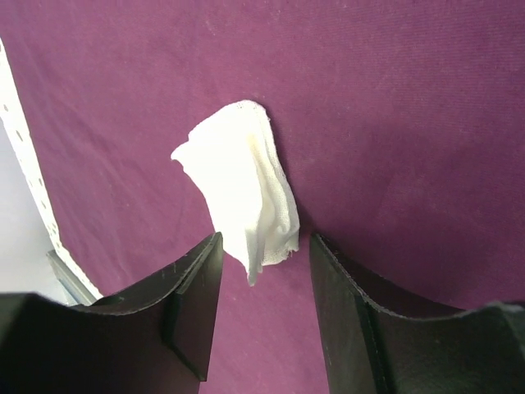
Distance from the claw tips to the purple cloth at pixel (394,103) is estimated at 8cm.
